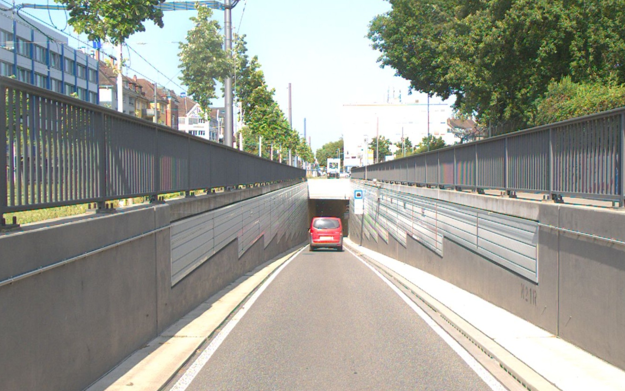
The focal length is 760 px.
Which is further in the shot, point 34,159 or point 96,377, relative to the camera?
point 96,377

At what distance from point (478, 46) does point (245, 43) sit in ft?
47.3

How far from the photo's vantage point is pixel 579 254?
8.48m

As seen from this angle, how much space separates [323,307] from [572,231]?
5001 mm

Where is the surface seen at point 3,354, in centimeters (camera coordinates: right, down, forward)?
(-190, 93, 473)

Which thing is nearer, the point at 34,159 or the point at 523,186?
the point at 34,159

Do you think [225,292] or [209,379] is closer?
[209,379]

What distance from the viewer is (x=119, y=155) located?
8.30m

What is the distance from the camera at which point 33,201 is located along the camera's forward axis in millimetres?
5782

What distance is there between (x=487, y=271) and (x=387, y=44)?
38638mm

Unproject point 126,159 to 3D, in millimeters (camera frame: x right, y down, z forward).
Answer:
(-2090, -379, 8616)

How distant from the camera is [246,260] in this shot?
64.5 ft

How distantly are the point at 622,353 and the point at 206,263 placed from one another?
757 centimetres

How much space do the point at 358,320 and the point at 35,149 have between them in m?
6.40

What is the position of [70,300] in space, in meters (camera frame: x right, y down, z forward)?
(-1.87, 0.78, 5.96)

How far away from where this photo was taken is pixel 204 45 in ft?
76.8

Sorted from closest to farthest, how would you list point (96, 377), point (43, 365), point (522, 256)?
point (43, 365) → point (96, 377) → point (522, 256)

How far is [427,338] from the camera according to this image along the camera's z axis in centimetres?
937

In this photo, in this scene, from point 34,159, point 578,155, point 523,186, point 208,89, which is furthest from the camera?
point 208,89

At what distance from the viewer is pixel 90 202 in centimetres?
712

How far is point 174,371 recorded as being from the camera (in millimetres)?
7137

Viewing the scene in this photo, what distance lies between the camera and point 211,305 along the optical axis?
12.4 m

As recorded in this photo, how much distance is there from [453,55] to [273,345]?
35157mm
